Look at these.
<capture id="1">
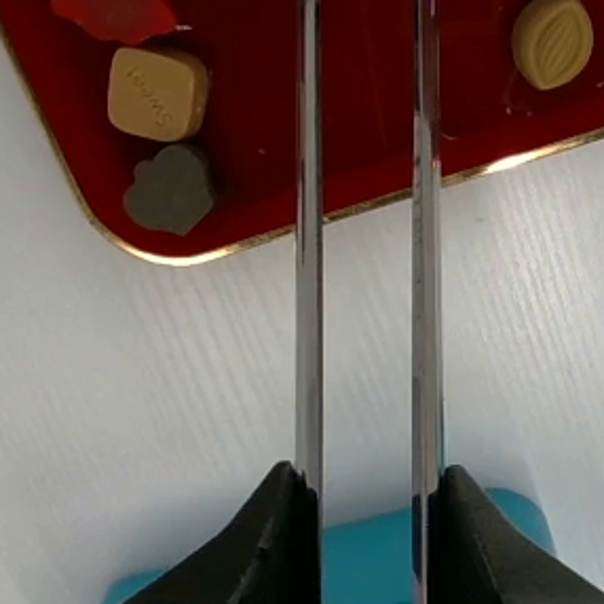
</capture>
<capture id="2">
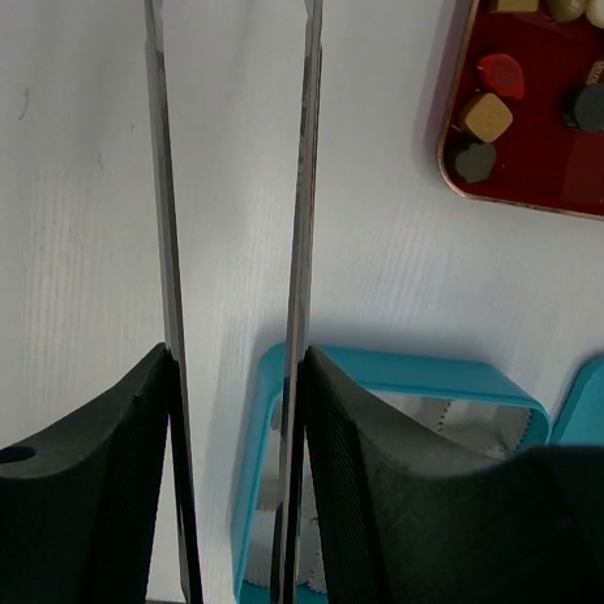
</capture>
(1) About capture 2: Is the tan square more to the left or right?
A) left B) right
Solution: B)
